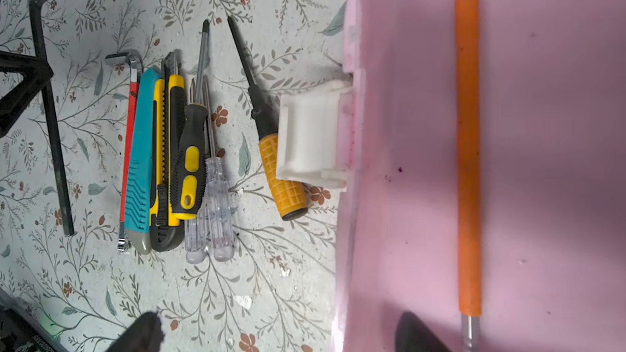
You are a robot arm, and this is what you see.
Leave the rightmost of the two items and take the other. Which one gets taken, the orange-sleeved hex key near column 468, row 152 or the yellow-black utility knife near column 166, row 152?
the yellow-black utility knife
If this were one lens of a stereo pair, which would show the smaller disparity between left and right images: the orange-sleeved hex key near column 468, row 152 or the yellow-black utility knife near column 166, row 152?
the yellow-black utility knife
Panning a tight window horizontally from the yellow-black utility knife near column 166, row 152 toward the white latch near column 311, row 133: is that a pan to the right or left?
right
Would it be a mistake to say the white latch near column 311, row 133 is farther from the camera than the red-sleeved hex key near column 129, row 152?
yes
